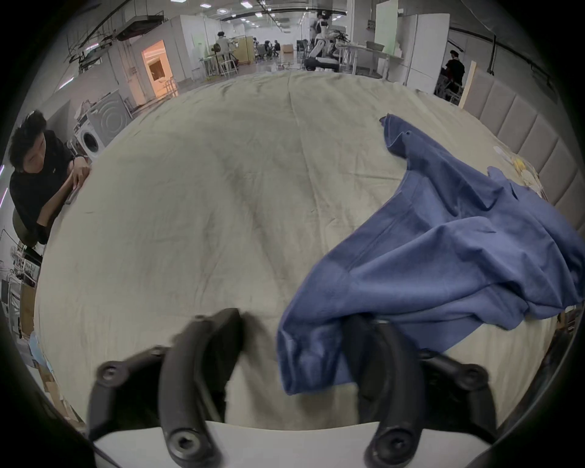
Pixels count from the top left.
Is the camera more than 30 cm away from the spot at pixel (275,187)?
Options: Yes | No
Answer: No
What's the difference between how far the spot at pixel (192,137) is and how far the spot at pixel (213,170) is from the camera?
Options: 5.3 cm | 2.5 cm
Answer: 5.3 cm
Depth reading at the spot at pixel (210,292)?
Options: 5.3 cm | 11.0 cm
Answer: 11.0 cm
If I'm looking through this camera, how far away is the spot at pixel (315,83)?
Options: 81.1 cm | 37.5 cm
Answer: 37.5 cm
